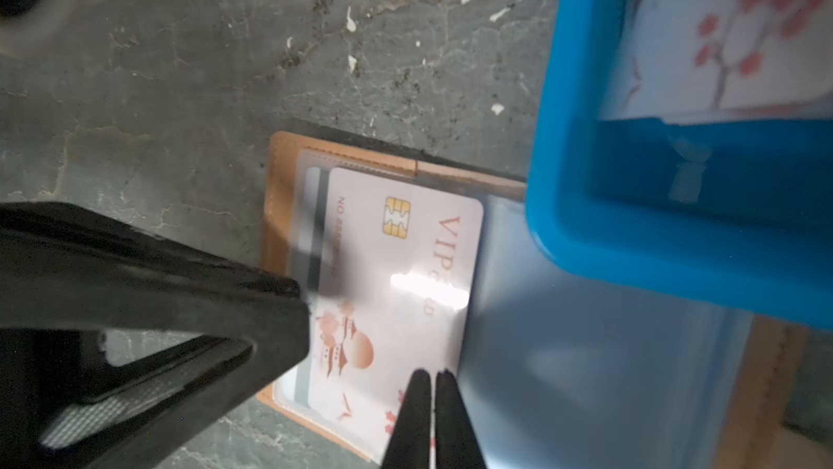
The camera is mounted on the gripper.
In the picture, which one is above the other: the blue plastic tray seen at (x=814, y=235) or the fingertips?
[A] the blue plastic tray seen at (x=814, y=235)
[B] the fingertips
[A] the blue plastic tray seen at (x=814, y=235)

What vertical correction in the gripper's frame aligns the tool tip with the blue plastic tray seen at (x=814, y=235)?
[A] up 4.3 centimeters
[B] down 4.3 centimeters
[A] up 4.3 centimeters

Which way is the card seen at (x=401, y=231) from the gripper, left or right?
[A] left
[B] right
[A] left

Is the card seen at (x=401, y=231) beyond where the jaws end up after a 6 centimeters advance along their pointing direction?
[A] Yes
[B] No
[B] No

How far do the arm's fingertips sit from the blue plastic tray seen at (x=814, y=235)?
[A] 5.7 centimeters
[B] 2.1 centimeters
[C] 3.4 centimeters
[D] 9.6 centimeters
[D] 9.6 centimeters

